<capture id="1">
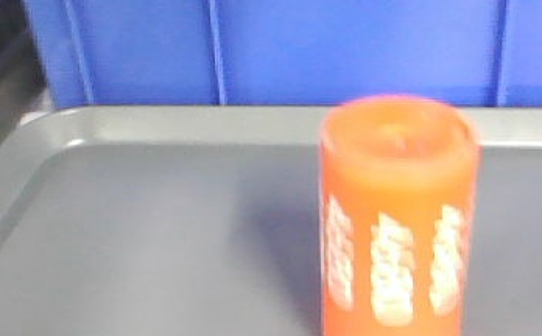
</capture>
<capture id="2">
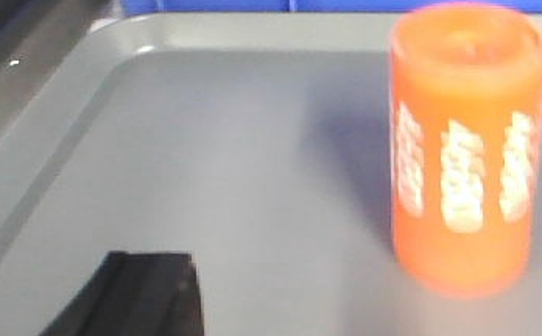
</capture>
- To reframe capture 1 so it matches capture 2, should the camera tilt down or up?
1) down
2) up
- 1)
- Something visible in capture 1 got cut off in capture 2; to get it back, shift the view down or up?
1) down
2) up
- 2)
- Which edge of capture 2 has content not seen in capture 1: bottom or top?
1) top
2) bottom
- 2)
